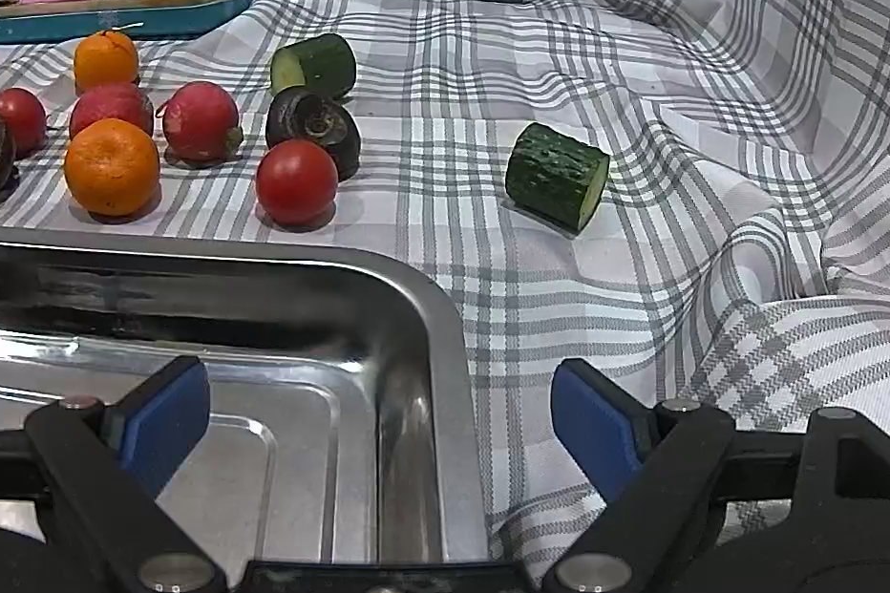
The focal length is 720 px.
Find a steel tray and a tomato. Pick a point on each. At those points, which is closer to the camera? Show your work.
Steel tray: at (142, 276), depth: about 25.0 cm
Tomato: at (297, 182), depth: about 28.2 cm
Compare the depths: 25.0 < 28.2
Closer: steel tray
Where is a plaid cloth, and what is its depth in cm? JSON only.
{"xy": [753, 104], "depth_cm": 40.9}
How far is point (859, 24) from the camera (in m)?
0.295
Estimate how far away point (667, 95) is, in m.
0.417
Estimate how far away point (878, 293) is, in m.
0.199
